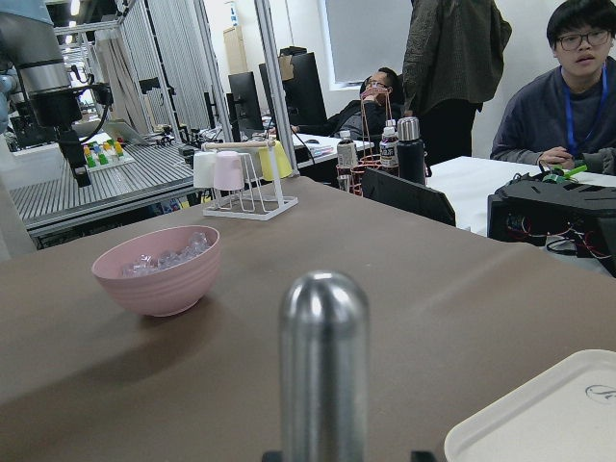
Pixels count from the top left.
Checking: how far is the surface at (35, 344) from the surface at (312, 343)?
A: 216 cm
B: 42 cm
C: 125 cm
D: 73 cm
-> D
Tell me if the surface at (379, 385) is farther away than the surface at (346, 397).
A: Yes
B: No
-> A
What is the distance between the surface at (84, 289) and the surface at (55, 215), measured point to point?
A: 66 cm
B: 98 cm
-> B
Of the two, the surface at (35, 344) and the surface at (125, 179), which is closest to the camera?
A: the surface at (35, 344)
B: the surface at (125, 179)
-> A
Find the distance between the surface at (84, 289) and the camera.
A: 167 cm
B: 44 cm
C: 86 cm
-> C
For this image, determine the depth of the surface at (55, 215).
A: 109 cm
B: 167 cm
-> B
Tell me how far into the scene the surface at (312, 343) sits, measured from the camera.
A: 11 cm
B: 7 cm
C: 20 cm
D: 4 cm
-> A
